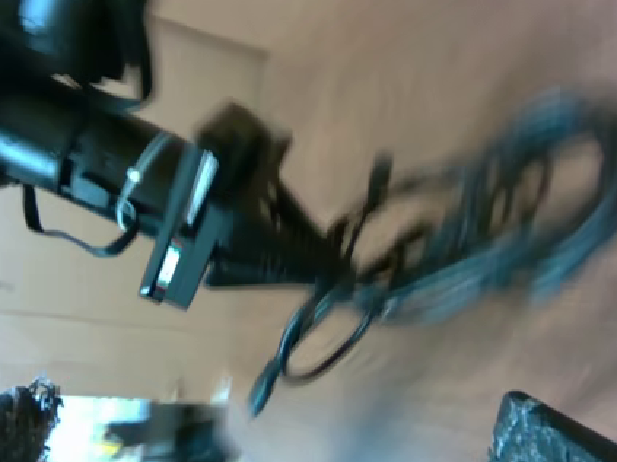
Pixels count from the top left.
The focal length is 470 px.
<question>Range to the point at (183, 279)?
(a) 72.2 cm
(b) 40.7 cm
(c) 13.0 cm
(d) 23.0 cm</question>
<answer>d</answer>
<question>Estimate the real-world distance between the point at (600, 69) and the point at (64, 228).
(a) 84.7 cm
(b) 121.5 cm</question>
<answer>a</answer>
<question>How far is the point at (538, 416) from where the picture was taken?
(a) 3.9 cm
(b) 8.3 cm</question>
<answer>b</answer>
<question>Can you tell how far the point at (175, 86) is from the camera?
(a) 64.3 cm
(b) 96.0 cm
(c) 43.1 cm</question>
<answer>b</answer>
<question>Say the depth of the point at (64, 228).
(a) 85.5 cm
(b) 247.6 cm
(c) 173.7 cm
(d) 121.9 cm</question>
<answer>a</answer>
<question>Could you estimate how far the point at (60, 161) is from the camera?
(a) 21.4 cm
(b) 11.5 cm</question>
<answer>a</answer>
